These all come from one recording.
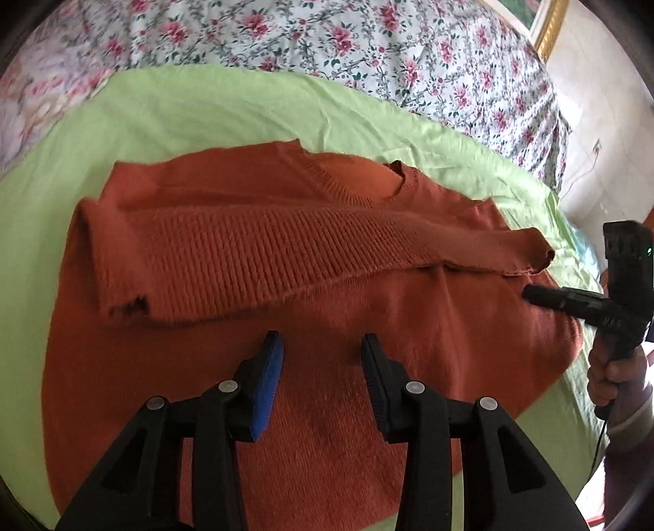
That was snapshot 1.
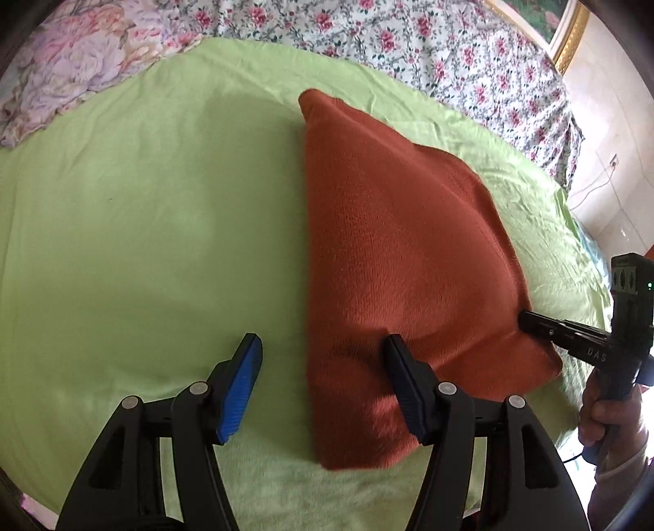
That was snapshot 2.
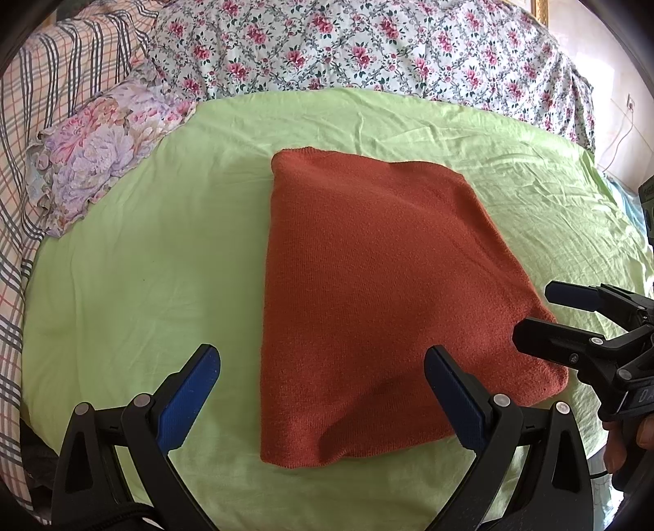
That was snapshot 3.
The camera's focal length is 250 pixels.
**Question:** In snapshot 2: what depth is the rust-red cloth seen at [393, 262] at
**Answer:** roughly 5.6 inches

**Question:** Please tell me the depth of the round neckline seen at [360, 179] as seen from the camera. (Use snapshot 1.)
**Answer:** roughly 9.9 inches

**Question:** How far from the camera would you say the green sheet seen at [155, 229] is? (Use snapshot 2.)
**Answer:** roughly 6.0 inches

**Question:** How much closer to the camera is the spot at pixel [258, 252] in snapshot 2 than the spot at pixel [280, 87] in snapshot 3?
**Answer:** 12.3 inches

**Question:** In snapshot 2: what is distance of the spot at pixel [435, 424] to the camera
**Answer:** roughly 2.5 inches

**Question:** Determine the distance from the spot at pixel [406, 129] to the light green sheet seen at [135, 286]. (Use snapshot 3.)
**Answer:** roughly 20.1 inches

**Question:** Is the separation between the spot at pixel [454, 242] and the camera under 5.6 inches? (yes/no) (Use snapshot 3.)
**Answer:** no

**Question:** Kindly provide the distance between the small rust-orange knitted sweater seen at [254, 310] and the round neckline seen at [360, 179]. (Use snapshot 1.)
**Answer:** roughly 7.4 inches

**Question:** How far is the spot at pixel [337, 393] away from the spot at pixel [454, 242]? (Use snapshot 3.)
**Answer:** roughly 6.5 inches

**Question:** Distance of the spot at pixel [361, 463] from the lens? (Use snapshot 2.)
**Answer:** roughly 3.8 inches

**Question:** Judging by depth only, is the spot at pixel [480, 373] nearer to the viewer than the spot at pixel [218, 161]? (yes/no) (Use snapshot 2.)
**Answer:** yes

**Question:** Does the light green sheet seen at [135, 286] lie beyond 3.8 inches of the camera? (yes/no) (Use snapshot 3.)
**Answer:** yes

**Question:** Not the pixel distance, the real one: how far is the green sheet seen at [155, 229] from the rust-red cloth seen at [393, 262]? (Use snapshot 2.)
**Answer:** roughly 6.5 inches

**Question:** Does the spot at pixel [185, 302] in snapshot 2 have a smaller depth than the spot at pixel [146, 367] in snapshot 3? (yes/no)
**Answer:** yes

